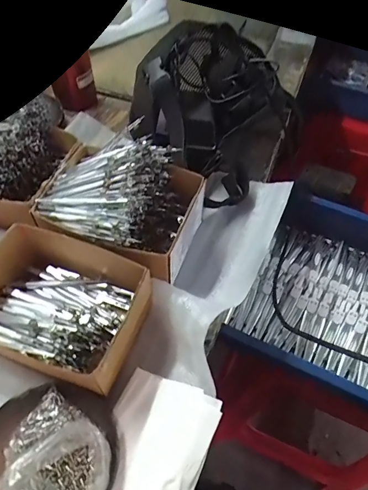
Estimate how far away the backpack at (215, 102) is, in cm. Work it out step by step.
Opposite edges: (149, 51), (269, 167)
Real size ≈ 23.0 cm
Size in the image = √((269 − 149)² + (167 − 51)²) = 167 px
Focal length ≈ 370 px
Distance = focal length × real size ÷ size in the image = 370 × 23.0 ÷ 167 = 51.0 cm
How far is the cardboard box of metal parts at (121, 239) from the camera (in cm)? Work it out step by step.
Opposite edges: (59, 174), (195, 233)
Real size ≈ 16.6 cm
Size in the image = √((195 − 59)² + (233 − 174)²) = 148 px
Distance = focal length × real size ÷ size in the image = 370 × 16.6 ÷ 148 = 41.5 cm
